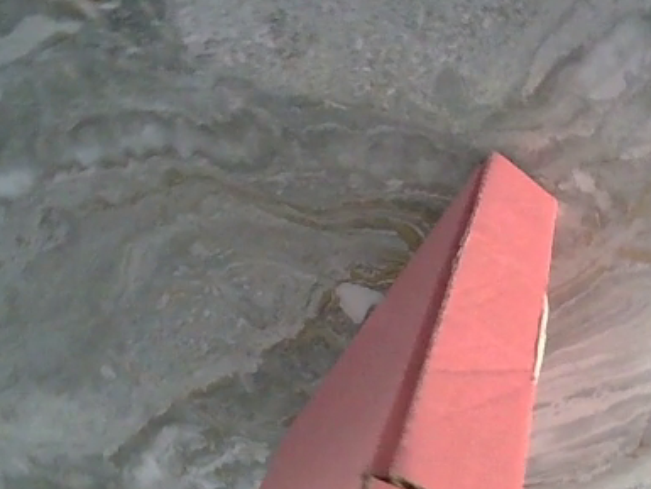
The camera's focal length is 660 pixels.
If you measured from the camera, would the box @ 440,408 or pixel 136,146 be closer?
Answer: the box @ 440,408
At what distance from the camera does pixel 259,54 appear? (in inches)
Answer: roughly 9.3 in
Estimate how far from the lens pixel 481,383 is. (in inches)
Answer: roughly 5.4 in
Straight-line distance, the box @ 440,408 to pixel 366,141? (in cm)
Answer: roughly 12.6 cm
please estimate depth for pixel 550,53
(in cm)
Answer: roughly 19.3 cm
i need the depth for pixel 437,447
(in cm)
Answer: roughly 12.2 cm
